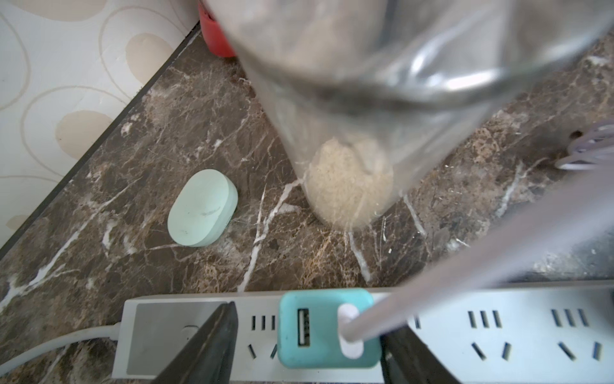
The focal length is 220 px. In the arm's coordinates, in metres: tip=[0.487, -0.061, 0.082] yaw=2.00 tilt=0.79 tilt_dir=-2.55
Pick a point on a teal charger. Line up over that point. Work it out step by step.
Teal charger: at (326, 327)
Where the gripper would land: (304, 313)
Error right in the image ≈ 0.010 m
Error up in the image ≈ -0.002 m
Image right, in the arm's axes = (cos(yaw), sin(yaw)) = (cos(2.00), sin(2.00)) = (-0.416, 0.909)
Image up, in the arm's axes = (-sin(yaw), cos(yaw)) = (-0.909, -0.416)
Move = error right × image right + error up × image up = 0.010 × (-0.416, 0.909) + (-0.002) × (-0.909, -0.416) = (-0.002, 0.010) m
New position = tip + move = (0.487, -0.061) + (-0.002, 0.010) = (0.485, -0.051) m
Length of the move = √((-0.002)² + 0.010²) = 0.010 m
Already lined up (within 0.02 m)? 0.010 < 0.02, so yes
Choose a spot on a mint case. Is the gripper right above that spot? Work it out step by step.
Mint case: at (202, 207)
Where the gripper would land: (304, 313)
Error right in the image ≈ -0.087 m
Error up in the image ≈ 0.058 m
Image right, in the arm's axes = (cos(yaw), sin(yaw)) = (cos(2.00), sin(2.00)) = (-0.416, 0.909)
Image up, in the arm's axes = (-sin(yaw), cos(yaw)) = (-0.909, -0.416)
Move = error right × image right + error up × image up = -0.087 × (-0.416, 0.909) + 0.058 × (-0.909, -0.416) = (-0.017, -0.103) m
New position = tip + move = (0.487, -0.061) + (-0.017, -0.103) = (0.470, -0.164) m
Length of the move = √((-0.017)² + (-0.103)²) = 0.104 m
Lined up (within 0.02 m)? 0.104 ≥ 0.02, so no
